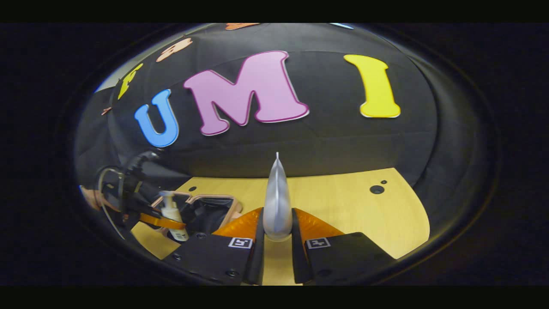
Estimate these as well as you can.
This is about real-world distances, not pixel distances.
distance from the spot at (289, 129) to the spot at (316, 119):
9 centimetres.
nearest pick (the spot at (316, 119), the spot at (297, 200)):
The spot at (316, 119).
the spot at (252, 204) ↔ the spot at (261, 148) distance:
23 centimetres.
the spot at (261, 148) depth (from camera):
45 centimetres.
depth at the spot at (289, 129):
38 centimetres.
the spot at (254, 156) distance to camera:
48 centimetres.
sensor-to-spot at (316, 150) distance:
43 centimetres.
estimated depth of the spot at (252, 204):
44 centimetres.
